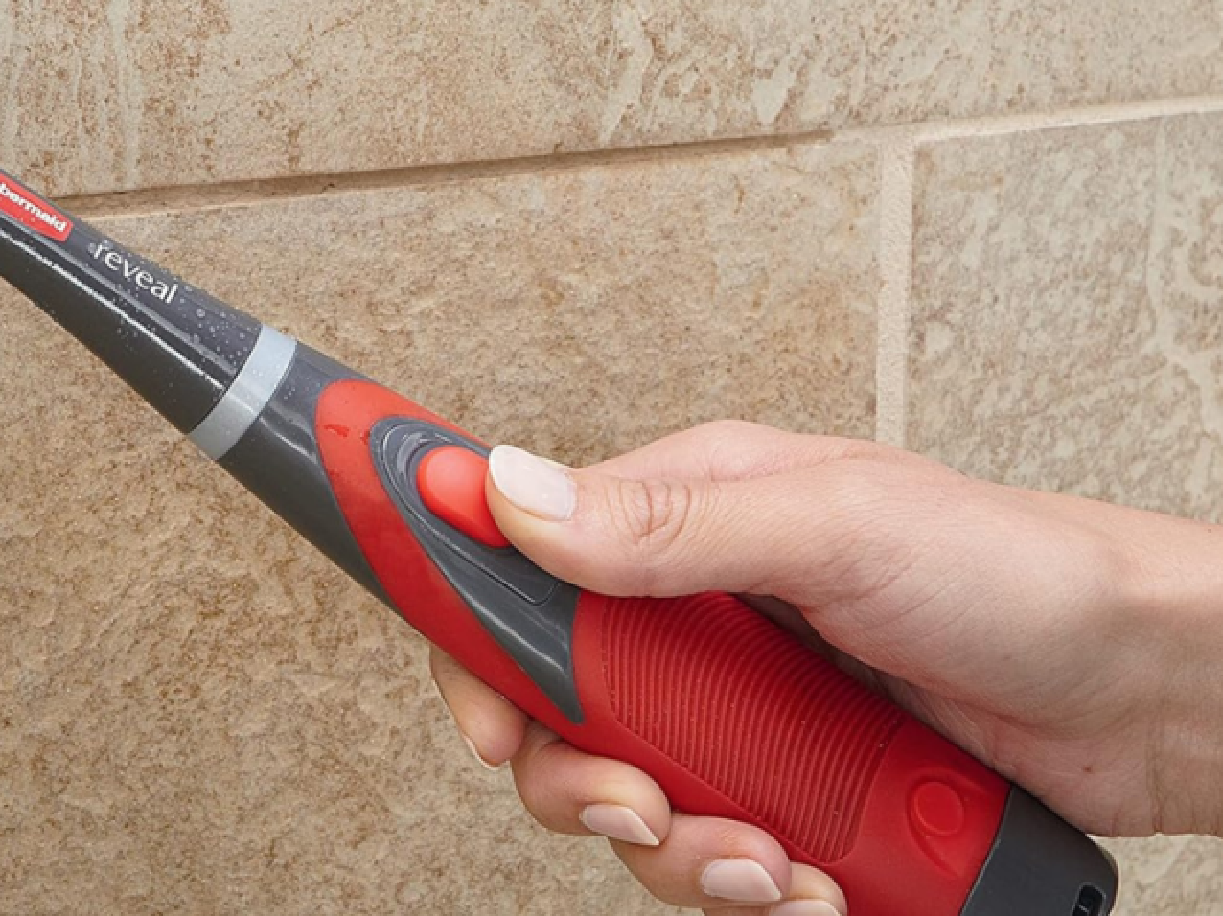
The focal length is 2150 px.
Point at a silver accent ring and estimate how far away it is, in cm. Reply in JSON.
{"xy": [246, 393], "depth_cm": 38.0}
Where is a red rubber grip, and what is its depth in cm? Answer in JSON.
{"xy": [719, 715], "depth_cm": 39.3}
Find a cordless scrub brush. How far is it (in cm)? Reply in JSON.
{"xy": [489, 598], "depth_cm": 38.7}
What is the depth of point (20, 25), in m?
0.410
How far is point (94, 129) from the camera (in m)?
0.419
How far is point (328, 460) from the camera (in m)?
0.381
